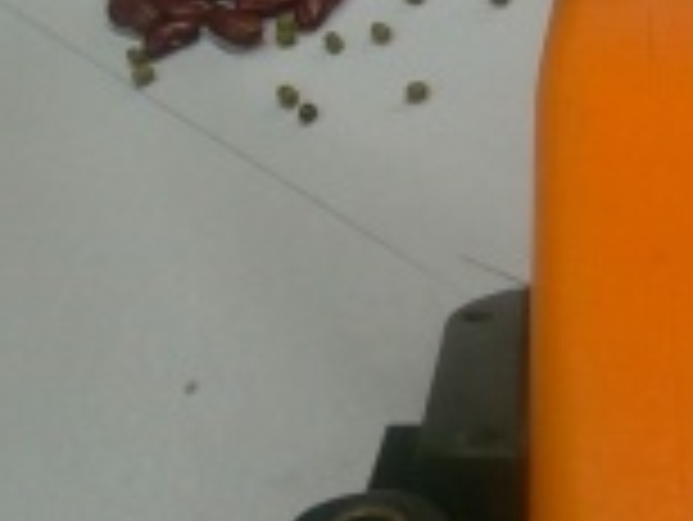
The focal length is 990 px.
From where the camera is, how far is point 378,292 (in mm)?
204

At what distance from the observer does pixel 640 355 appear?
78 mm

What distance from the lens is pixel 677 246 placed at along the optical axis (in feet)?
0.272

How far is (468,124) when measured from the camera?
8.83 inches

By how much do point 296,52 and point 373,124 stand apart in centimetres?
3.2

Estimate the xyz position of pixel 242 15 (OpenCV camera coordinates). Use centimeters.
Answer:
(-2.4, -5.9, 25.4)

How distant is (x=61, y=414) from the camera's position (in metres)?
0.206

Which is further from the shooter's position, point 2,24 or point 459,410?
point 2,24

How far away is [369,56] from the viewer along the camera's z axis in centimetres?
24.4

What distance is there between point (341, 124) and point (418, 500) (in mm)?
165

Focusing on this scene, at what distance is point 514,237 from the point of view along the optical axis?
0.669 feet

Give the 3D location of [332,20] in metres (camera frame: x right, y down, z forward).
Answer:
(-0.002, -0.059, 0.253)

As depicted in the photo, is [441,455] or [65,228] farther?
[65,228]

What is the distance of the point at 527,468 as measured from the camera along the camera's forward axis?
78 mm

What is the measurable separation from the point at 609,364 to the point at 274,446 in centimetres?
12.1

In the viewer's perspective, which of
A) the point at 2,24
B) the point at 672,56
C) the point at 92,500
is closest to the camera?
the point at 672,56

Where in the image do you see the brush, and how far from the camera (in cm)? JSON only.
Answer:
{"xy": [654, 115], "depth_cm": 9.2}

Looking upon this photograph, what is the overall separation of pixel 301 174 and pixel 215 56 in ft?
0.152

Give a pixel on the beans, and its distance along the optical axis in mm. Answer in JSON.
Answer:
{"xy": [224, 2], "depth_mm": 265}
